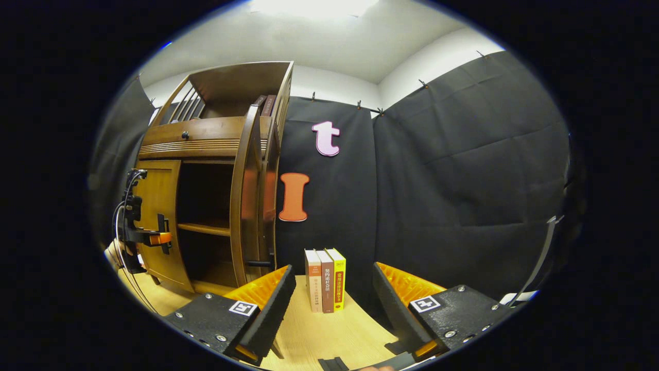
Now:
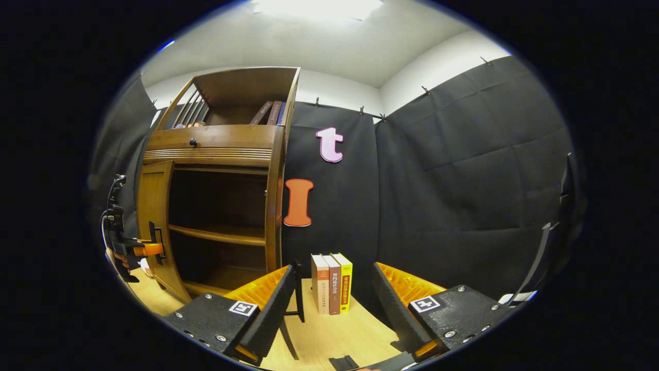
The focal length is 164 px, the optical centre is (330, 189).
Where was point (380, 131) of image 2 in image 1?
[378, 125]
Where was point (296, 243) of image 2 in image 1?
[290, 239]
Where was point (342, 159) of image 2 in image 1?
[339, 153]
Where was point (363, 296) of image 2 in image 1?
[360, 295]
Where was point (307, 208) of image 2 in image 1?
[303, 202]
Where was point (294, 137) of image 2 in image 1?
[289, 131]
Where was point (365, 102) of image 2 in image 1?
[363, 97]
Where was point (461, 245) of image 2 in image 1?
[462, 241]
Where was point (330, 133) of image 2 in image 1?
[326, 127]
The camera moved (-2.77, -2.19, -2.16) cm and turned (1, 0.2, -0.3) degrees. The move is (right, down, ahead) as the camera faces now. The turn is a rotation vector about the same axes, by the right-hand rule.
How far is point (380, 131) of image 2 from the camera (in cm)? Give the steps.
In image 1: (378, 125)
Lens distortion: too large to triangulate
Depth by eye ~ 125.0 cm
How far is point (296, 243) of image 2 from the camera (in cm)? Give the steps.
In image 1: (290, 239)
Lens distortion: too large to triangulate
Depth by eye ~ 90.5 cm
